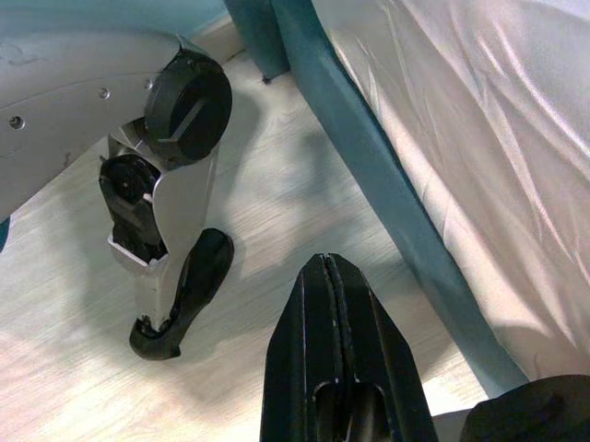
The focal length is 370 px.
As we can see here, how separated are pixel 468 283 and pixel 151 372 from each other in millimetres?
492

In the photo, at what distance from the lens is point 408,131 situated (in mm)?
262

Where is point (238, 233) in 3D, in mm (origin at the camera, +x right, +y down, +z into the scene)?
(-88, 24, 591)

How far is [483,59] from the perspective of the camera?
0.477 feet

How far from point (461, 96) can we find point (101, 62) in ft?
0.628

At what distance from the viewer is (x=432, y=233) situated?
319 millimetres

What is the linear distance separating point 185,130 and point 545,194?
8.85 inches

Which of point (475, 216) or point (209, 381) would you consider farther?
point (209, 381)

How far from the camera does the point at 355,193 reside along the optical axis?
56.3cm

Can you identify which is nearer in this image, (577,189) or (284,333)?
(284,333)

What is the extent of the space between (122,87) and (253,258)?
1.253 feet

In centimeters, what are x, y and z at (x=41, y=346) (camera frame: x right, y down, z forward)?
(-40.1, 20.5, 59.4)

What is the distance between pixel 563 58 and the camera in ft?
0.376

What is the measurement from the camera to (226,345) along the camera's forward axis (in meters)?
0.558

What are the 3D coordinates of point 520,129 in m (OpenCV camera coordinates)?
(0.088, -0.035, 0.145)

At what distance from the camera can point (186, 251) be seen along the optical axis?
1.315ft

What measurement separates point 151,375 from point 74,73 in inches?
19.47

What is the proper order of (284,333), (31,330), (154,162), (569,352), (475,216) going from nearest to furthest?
1. (284,333)
2. (569,352)
3. (475,216)
4. (154,162)
5. (31,330)

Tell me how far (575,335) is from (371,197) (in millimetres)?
355

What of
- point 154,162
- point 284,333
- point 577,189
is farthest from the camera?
point 154,162

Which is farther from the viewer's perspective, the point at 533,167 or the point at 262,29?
the point at 262,29

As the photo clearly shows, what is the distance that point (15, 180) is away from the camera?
0.188m

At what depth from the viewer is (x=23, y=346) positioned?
0.599m
